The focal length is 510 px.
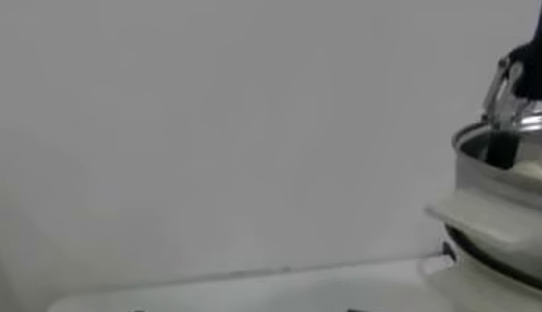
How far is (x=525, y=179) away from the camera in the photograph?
33.6 centimetres

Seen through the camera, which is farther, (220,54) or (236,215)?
(236,215)

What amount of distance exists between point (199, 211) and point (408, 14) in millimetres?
356

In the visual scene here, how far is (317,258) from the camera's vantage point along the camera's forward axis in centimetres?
70.3

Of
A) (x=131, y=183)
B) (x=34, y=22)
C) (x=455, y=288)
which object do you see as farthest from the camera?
(x=131, y=183)

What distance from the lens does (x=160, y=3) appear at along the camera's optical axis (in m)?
0.60

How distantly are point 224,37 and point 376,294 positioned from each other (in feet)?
1.20

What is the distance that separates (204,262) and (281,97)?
0.24 metres

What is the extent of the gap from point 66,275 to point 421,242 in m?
0.49

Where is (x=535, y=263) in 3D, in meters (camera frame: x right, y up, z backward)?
(0.169, -0.070, -0.337)

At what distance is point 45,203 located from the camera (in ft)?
2.11

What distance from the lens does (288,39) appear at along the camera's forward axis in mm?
632

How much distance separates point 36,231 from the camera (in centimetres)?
64.8

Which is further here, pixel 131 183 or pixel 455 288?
pixel 131 183

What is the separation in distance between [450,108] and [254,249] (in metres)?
0.31

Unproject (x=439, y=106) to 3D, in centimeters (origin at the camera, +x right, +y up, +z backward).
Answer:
(21.1, 6.1, -67.3)

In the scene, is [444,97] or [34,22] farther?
[444,97]

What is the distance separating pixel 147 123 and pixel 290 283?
27.9 cm

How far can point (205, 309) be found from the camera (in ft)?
1.99

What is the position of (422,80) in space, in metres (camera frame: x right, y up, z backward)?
(0.187, 0.092, -0.663)

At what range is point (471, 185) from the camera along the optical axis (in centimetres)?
38.1

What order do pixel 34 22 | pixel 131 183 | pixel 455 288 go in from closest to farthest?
pixel 455 288, pixel 34 22, pixel 131 183

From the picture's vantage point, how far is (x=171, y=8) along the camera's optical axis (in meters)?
0.61
